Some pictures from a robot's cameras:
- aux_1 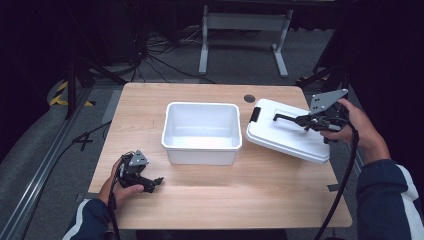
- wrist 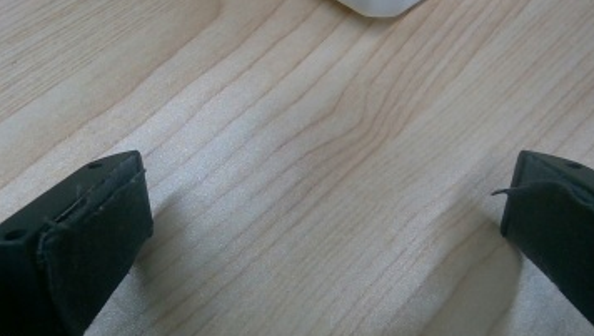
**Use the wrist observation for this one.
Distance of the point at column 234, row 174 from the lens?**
107 mm.

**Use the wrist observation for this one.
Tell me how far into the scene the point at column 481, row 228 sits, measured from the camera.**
101 mm.

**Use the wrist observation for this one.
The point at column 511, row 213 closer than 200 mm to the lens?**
Yep.

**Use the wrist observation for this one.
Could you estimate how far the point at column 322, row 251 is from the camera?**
99 mm.

